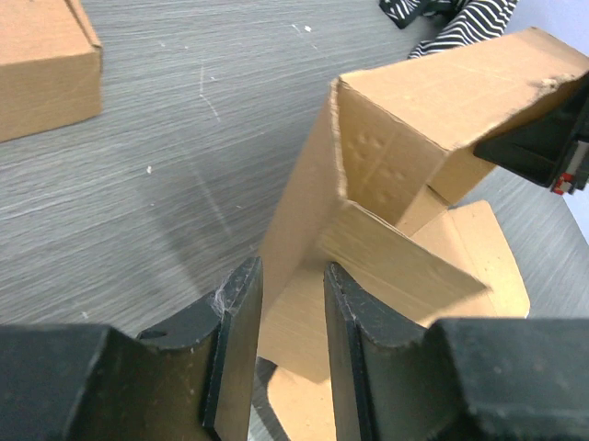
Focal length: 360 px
**Question:** Compute the depth of the spot at (469,39) in camera coordinates.
a: 0.11 m b: 0.50 m c: 0.24 m d: 1.07 m
**Answer:** b

**Question:** At what distance from the camera does the spot at (271,39) appear?
a: 0.38 m b: 0.66 m
**Answer:** a

**Question:** Need depth of the spot at (343,21) from the camera.
a: 0.21 m b: 0.45 m
**Answer:** b

**Question:** Range to the spot at (214,223)?
a: 0.18 m b: 0.29 m
**Answer:** b

**Question:** Report the depth value at the spot at (99,259).
a: 0.06 m b: 0.16 m c: 0.24 m d: 0.10 m
**Answer:** c

